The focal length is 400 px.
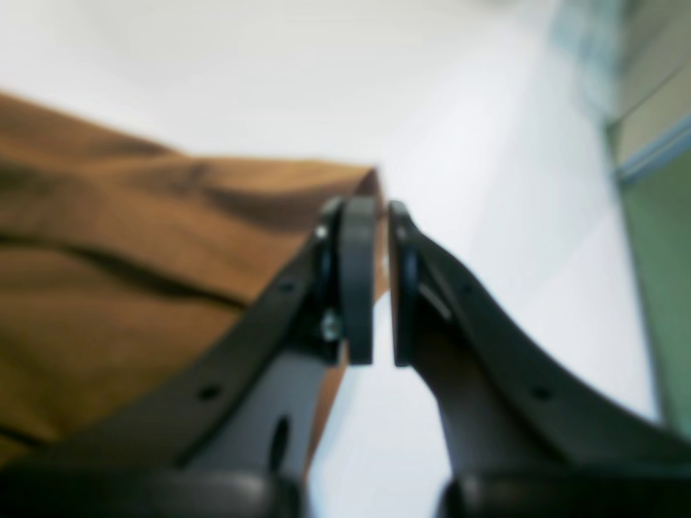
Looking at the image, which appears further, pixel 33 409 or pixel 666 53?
pixel 666 53

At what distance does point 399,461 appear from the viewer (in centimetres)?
20.6

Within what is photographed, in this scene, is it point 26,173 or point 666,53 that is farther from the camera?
point 666,53

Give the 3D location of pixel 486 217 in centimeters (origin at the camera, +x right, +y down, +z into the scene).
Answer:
(11.6, -3.4, 31.4)

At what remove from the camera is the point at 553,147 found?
1.316ft

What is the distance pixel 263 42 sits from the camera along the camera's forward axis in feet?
1.070

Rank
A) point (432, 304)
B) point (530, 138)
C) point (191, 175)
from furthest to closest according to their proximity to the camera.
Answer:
point (530, 138) > point (191, 175) > point (432, 304)

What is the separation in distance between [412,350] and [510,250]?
239mm

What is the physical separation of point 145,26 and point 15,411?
26.0 centimetres

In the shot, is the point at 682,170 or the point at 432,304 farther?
the point at 682,170

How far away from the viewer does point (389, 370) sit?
0.226 metres

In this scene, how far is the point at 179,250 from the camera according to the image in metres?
0.220

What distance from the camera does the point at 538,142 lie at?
1.299 ft

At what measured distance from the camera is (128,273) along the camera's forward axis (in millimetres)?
206

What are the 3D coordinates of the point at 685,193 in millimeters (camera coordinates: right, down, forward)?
(414, -79, 444)

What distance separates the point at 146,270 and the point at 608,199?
1.379ft

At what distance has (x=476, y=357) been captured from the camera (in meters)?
0.065

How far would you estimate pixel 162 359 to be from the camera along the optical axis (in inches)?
7.51

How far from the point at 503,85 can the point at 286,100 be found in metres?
0.261

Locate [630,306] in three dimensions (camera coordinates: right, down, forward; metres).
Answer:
(0.248, 0.042, 0.322)

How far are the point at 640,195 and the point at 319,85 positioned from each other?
0.362 metres

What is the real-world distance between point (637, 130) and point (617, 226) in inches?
4.42

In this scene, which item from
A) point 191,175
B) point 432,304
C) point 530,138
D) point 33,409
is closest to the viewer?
point 432,304
